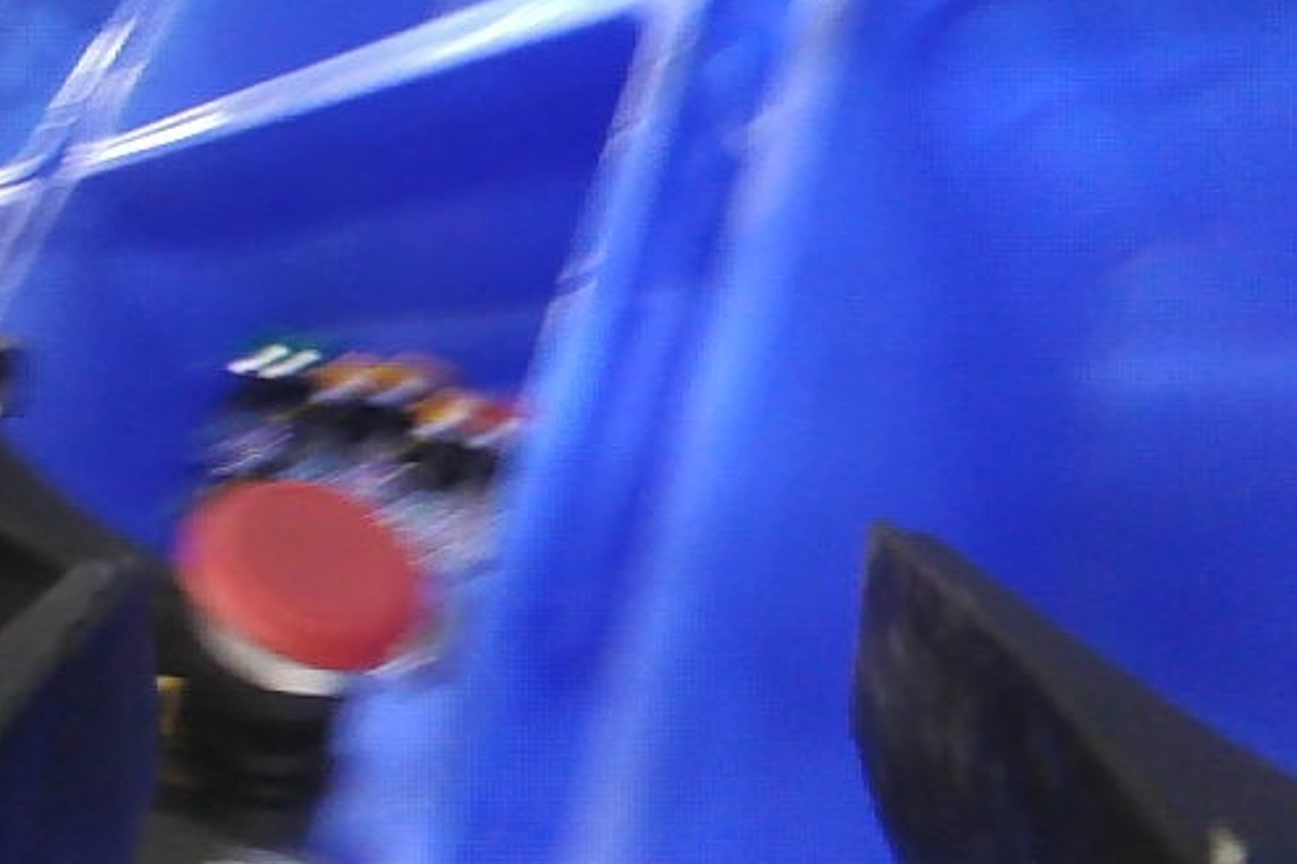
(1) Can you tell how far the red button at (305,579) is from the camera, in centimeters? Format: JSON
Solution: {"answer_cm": 18.3}
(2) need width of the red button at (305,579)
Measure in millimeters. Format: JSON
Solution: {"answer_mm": 37}
